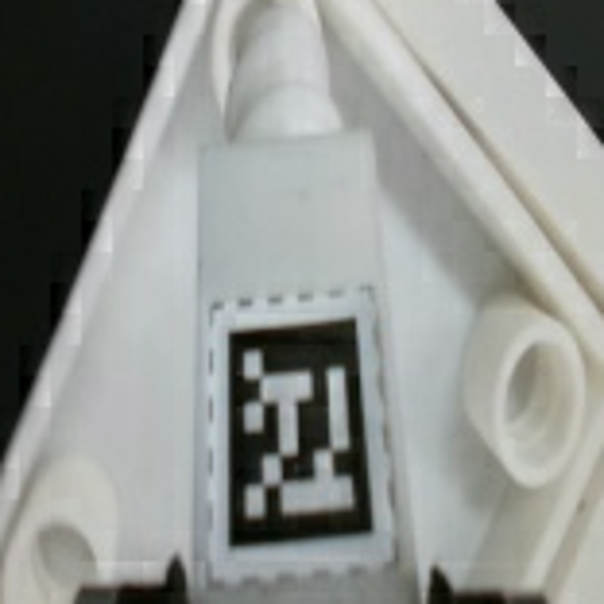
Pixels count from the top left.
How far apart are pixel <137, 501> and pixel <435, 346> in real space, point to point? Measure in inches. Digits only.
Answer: 4.5
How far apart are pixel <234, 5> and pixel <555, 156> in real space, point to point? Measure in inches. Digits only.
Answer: 4.2
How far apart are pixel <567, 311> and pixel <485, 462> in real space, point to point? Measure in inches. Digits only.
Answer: 1.8
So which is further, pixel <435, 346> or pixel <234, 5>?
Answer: pixel <435, 346>
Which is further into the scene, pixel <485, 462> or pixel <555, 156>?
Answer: pixel <485, 462>
